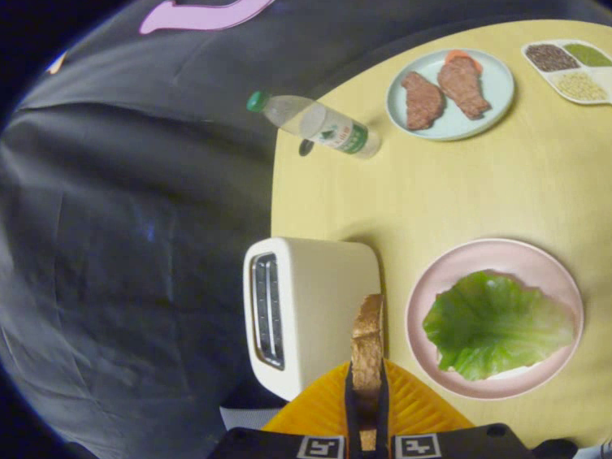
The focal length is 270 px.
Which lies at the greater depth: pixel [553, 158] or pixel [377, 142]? That would be pixel [377, 142].
